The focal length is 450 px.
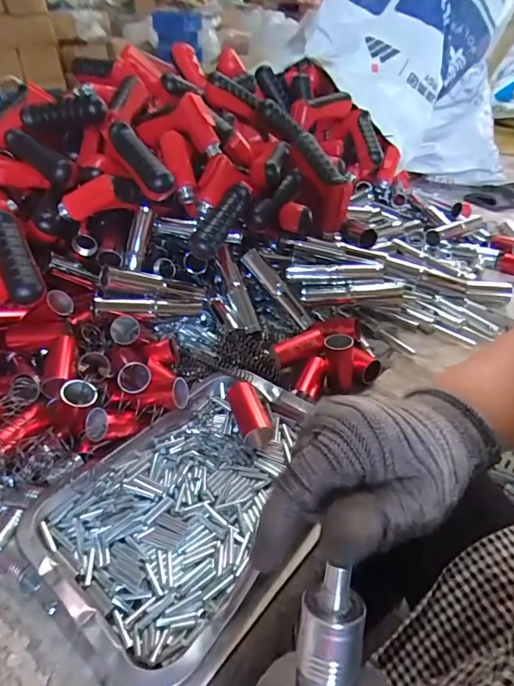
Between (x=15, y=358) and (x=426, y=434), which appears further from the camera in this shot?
(x=15, y=358)

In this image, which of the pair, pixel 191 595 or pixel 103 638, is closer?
pixel 103 638

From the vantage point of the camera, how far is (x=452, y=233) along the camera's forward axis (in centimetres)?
73.6

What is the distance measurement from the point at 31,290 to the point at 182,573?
312mm

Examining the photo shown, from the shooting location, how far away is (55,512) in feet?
1.18

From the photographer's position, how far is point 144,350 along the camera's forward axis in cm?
48.6

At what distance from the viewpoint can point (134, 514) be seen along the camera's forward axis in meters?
0.37

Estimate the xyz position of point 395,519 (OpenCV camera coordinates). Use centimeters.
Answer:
(5.9, 7.5, 19.1)

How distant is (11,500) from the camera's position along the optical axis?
0.37 m

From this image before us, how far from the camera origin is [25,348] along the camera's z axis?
48.7cm

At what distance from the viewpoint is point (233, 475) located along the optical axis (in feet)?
1.33

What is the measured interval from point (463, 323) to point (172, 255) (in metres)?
0.41

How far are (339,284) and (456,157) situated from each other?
683mm

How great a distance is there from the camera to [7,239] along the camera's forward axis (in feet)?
1.54

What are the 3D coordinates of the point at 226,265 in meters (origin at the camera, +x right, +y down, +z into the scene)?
(-0.040, -0.099, 0.575)

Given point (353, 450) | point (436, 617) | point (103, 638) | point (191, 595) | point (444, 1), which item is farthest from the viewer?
point (444, 1)

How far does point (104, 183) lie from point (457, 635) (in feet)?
2.01

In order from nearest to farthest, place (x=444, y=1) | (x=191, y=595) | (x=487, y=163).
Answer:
(x=191, y=595) → (x=444, y=1) → (x=487, y=163)

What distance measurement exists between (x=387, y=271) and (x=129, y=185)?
35.1 centimetres

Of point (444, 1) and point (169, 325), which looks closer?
point (169, 325)

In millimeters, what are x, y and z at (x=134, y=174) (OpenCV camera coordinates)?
(-143, -197, 523)

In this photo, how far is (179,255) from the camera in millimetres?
640

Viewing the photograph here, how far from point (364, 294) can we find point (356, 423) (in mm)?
384
